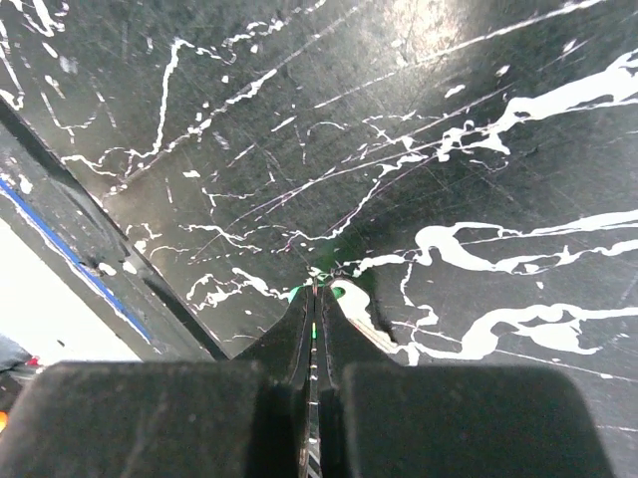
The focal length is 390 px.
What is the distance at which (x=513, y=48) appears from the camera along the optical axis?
3.49 inches

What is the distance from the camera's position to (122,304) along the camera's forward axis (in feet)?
1.024

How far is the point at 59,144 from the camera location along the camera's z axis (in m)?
0.206

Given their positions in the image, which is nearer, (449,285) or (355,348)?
(355,348)

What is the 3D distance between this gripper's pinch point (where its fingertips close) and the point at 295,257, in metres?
0.027

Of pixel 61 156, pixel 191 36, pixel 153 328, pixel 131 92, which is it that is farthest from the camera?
pixel 153 328

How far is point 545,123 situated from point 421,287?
7.2 centimetres

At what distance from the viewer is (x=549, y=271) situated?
0.389 ft

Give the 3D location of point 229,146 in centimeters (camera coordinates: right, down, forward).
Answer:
(-3.4, -3.7, 14.9)

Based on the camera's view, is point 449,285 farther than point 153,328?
No

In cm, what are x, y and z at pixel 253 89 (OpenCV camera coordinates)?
(-2.2, -5.1, 12.9)

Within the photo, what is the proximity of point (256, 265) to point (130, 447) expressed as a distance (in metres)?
0.160

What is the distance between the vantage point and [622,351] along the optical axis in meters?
0.124

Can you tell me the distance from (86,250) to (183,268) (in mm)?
109

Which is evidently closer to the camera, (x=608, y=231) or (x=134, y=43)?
(x=608, y=231)

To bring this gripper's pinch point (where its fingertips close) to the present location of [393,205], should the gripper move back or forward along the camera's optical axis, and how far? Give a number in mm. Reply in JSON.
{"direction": "back", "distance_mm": 18}

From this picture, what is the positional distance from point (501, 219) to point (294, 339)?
0.071 metres

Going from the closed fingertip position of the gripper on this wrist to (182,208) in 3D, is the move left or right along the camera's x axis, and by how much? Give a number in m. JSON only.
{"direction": "left", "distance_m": 0.065}

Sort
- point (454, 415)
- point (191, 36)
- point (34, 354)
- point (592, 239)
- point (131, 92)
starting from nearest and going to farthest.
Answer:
point (454, 415) < point (592, 239) < point (191, 36) < point (131, 92) < point (34, 354)

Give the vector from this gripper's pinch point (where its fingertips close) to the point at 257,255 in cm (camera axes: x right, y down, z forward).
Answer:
(-2.7, -1.4, 3.4)

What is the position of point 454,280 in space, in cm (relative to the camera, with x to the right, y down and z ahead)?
(4.8, 1.3, 13.8)

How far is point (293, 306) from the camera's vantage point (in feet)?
0.392

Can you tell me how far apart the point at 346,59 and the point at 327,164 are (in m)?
0.035

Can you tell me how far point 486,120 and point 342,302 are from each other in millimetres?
99

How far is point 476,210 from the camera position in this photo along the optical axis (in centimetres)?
11.8

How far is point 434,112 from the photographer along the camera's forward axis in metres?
0.106

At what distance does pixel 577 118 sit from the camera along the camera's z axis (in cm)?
9.1
